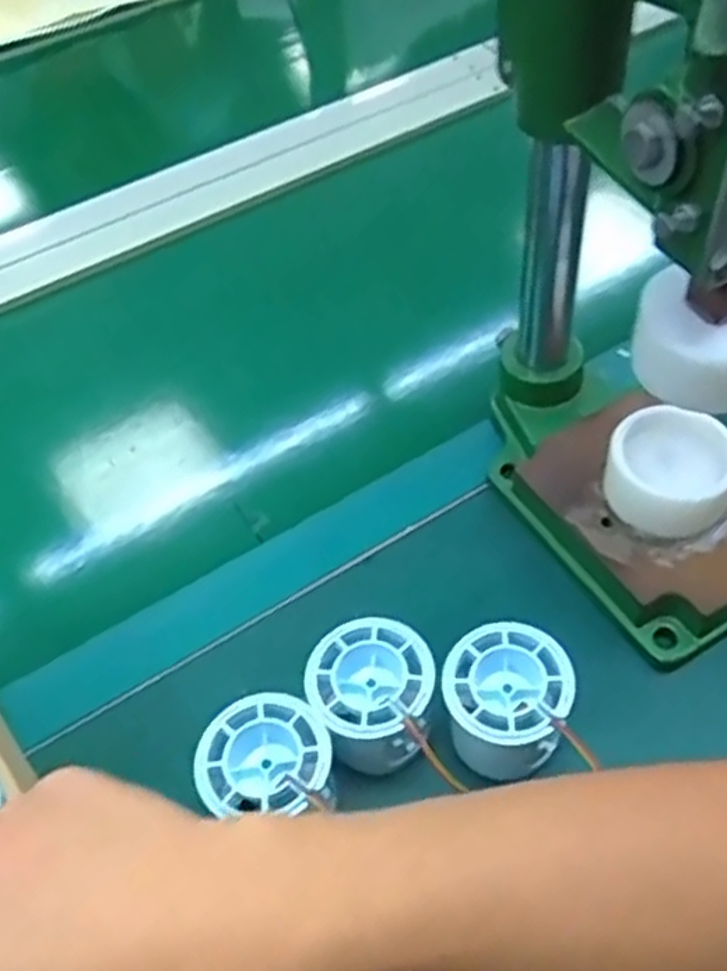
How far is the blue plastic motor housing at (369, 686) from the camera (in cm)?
40.9
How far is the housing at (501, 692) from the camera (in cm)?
40.4
